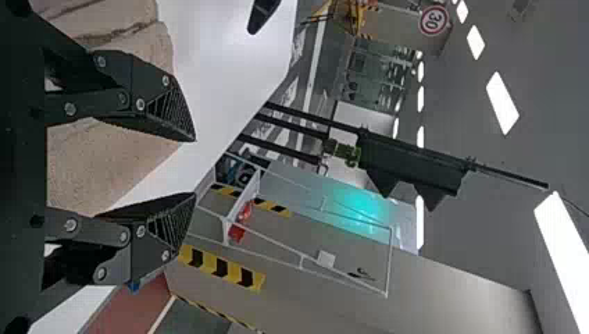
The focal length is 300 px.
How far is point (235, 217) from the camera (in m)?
2.036
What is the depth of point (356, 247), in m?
2.328
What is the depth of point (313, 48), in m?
5.022
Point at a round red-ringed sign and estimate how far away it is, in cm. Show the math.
Location: (435, 20)
Edges: (420, 20), (448, 20)
Size in pixels = 448 - 420 = 28 px
Real size ~ 52.6 cm
Distance from the camera = focal length * real size / size in pixels = 300 * 52.6 / 28 = 563.6 cm
